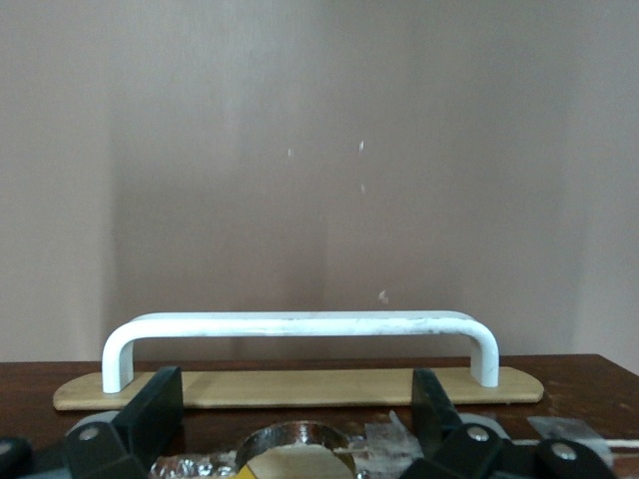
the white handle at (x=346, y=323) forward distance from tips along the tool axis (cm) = 2.6
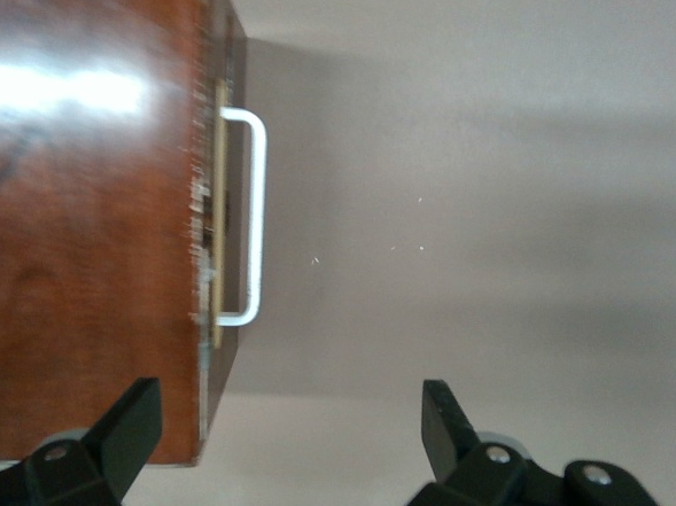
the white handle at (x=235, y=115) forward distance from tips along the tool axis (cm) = 17.5
